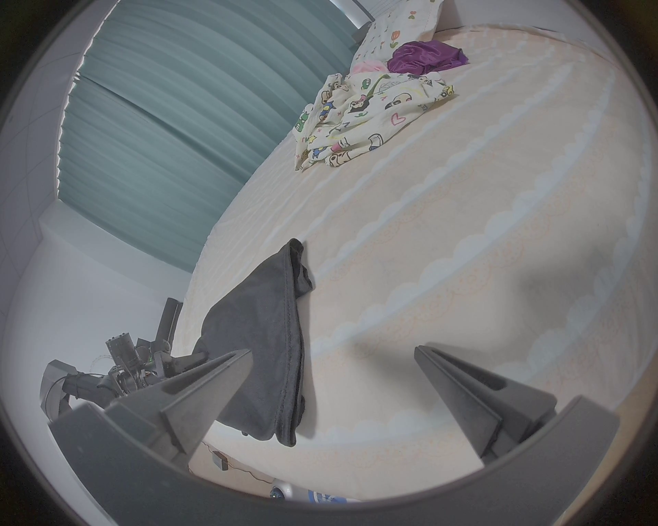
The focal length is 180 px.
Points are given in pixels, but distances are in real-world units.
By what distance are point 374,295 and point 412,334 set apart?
0.141 feet

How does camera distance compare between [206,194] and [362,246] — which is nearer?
[362,246]

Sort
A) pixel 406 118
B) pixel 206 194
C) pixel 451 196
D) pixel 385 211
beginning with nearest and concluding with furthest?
pixel 451 196 < pixel 385 211 < pixel 406 118 < pixel 206 194

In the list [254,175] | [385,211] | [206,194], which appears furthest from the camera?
[206,194]

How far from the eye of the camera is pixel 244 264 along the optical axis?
379mm

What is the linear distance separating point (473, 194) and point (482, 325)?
9.7 cm

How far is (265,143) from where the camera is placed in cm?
129.8

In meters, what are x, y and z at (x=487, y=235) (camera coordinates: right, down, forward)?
(0.106, -0.018, 0.093)

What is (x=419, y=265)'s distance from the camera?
121 millimetres

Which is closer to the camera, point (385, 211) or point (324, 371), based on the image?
point (324, 371)

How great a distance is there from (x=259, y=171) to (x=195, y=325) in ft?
2.960

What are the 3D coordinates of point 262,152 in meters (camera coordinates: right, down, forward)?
(-0.584, -0.968, 1.352)

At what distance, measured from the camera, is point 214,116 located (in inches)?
39.91

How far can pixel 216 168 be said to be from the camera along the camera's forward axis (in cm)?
134.1

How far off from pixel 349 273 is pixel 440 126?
20.7cm

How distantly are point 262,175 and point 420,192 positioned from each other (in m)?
0.834

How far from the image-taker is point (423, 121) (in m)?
0.179

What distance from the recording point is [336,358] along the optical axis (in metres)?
0.134

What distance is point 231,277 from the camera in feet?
1.328

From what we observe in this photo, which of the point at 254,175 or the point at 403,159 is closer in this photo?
the point at 403,159

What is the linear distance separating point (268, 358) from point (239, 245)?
1.284 feet

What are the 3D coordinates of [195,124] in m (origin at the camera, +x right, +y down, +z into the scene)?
(-1.098, -1.142, 1.002)

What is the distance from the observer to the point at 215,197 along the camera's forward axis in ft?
5.107
